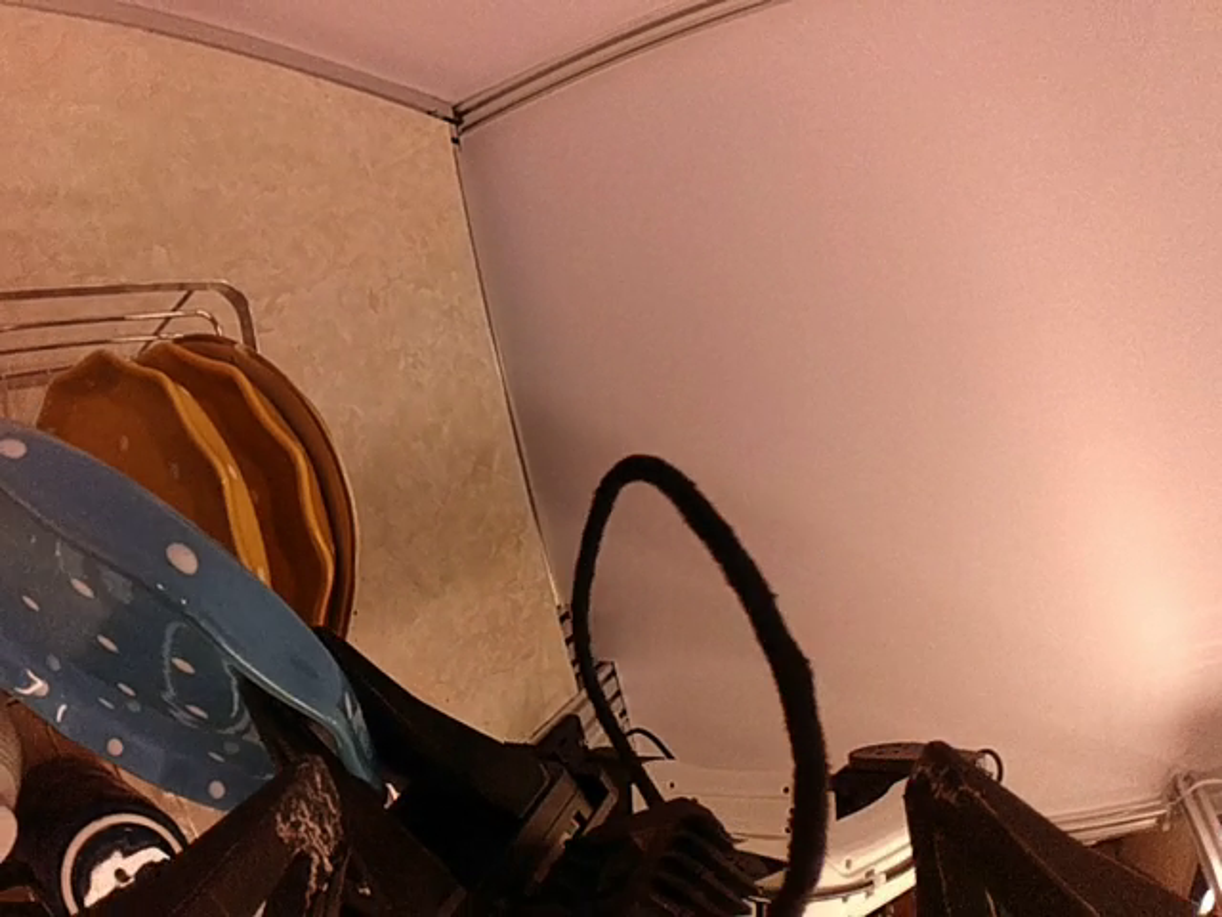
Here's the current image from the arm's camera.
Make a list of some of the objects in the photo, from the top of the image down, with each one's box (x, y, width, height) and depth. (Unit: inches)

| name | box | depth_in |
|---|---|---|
| metal dish rack | [0, 281, 258, 141] | 12.0 |
| brown plate | [176, 334, 183, 302] | 10.7 |
| brown plate | [137, 344, 197, 283] | 10.3 |
| brown plate | [36, 352, 233, 231] | 9.3 |

